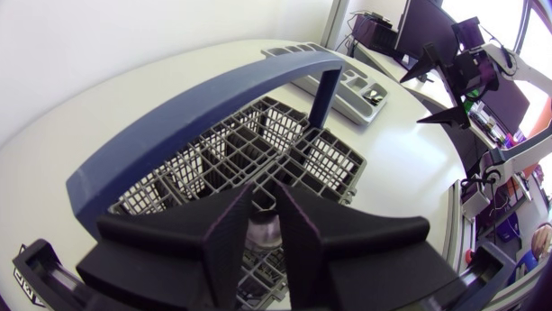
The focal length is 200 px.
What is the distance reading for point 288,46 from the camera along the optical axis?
59.5cm

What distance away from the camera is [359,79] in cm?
58.1

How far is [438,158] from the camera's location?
1.527ft

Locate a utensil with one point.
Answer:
[264,230]

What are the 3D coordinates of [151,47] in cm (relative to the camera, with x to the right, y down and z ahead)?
(-37.5, -32.2, 47.0)

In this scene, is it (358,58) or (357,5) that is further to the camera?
(357,5)

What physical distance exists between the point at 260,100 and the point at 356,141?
0.886ft

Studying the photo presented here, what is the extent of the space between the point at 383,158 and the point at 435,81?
1.397m

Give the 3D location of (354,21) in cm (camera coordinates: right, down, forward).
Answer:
(62.1, -100.6, 123.3)

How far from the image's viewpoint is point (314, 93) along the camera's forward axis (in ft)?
1.624

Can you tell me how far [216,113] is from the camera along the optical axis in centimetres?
6.9

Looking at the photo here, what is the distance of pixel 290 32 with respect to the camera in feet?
3.135

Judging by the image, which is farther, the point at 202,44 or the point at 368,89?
the point at 202,44

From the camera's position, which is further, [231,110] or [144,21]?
[144,21]

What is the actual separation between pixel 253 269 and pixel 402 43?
4.371 feet

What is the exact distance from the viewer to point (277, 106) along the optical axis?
24.1cm

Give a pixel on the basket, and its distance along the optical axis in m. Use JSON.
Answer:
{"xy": [255, 145], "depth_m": 0.199}

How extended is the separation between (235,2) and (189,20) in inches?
7.97

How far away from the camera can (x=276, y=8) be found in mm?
758
